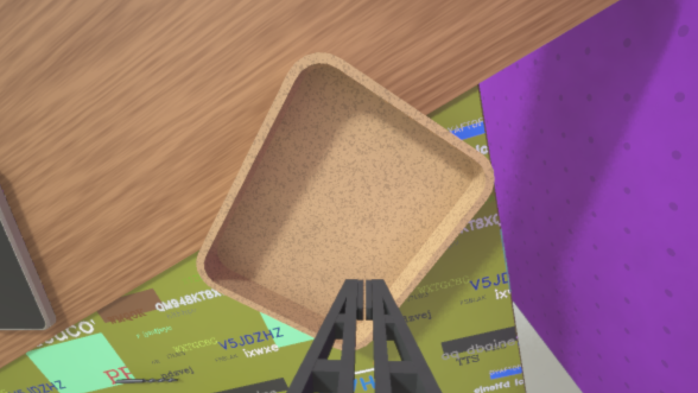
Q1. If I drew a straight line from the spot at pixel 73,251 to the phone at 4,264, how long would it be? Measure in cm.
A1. 4.8

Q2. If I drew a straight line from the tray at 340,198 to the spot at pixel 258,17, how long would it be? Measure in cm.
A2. 12.0

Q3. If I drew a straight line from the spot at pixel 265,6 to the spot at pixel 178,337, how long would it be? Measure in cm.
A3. 26.5

